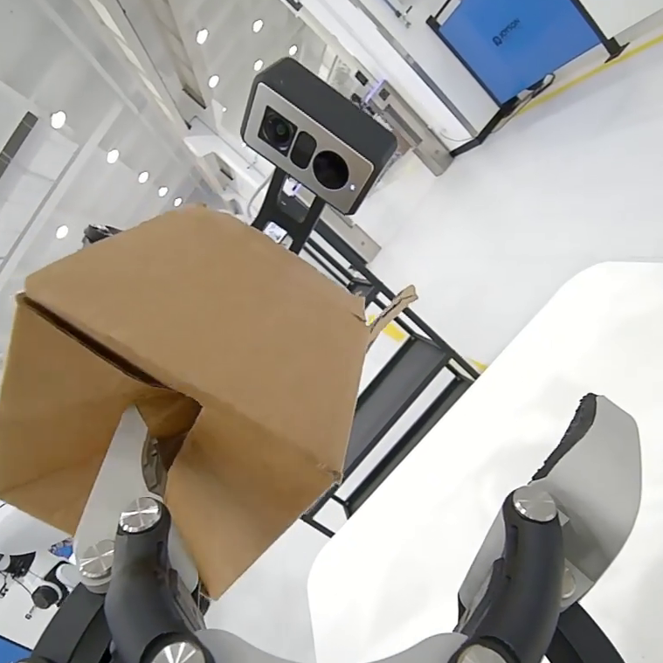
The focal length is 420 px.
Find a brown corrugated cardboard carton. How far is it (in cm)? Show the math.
Location: (192, 321)
Edges: (14, 315), (343, 459)
Size in pixels = √((343 - 14)² + (459 - 315)²) = 359 px
Real size ≈ 7.9 cm
Depth = focal length · real size / size in pixels = 420 · 7.9 / 359 = 9.2 cm
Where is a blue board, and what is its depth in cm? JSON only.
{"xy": [514, 29], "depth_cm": 293.8}
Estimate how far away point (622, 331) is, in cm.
42.5
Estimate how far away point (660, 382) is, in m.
0.359
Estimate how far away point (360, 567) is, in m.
0.555
